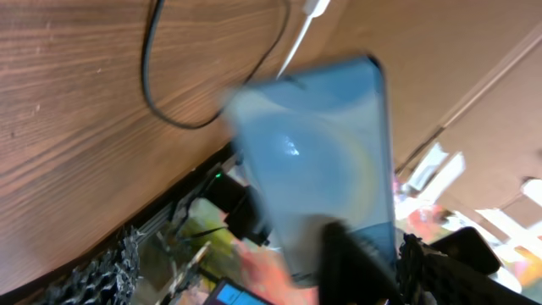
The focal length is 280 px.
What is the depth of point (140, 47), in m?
0.205
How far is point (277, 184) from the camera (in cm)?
15.1
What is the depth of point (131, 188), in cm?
33.1
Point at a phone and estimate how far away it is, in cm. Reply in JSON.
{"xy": [309, 121], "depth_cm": 13.2}
